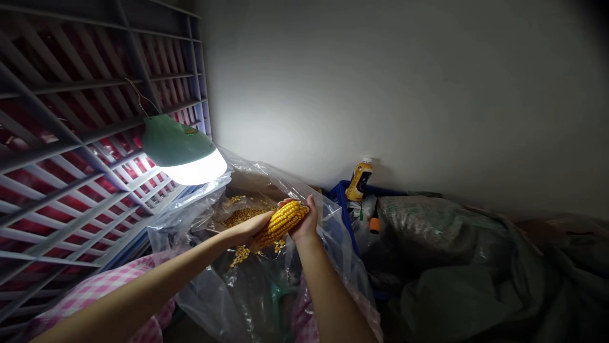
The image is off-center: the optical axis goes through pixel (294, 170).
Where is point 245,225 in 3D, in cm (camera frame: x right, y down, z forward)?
(-9.0, 13.3, 27.4)

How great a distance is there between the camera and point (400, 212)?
525 millimetres

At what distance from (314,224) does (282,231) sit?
0.203ft

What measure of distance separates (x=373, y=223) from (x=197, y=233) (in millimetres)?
547

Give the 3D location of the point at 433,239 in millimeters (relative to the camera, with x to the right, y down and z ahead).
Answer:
(391, 255, 418)

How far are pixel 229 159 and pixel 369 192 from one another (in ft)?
2.10

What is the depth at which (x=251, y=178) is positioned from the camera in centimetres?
62.4

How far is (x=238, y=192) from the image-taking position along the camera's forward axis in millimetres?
727

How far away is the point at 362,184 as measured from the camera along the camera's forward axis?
1.834 feet

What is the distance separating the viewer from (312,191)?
0.51 metres

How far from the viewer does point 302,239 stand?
10.76 inches

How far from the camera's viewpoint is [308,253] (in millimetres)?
260

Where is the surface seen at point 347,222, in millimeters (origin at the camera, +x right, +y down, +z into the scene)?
(168, 216, 474)

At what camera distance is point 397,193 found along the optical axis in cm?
68.7

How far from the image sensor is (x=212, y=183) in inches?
14.12
